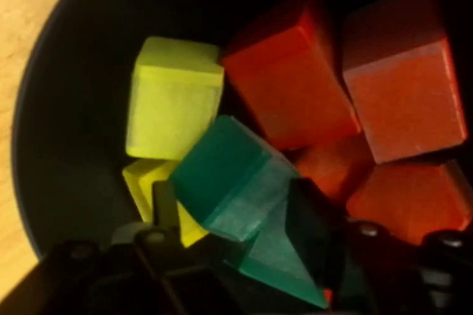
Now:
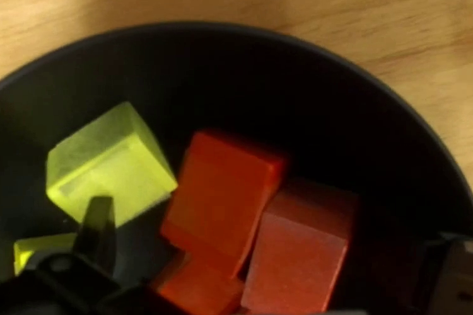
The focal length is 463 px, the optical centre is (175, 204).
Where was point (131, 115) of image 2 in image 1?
moved
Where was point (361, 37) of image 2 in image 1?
out of view
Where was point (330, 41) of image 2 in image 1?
out of view
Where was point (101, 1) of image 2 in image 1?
out of view
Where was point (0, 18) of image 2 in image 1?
out of view
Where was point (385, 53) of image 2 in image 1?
out of view
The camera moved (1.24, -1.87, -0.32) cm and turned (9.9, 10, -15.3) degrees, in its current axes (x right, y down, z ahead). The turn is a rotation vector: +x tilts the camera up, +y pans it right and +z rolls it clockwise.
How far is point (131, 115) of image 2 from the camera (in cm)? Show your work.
In image 1: it moved, so can't triangulate
Depth by eye ≈ 15.7 cm
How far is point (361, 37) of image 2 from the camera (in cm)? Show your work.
In image 1: out of view, so can't triangulate
Depth by eye ≈ 16.4 cm
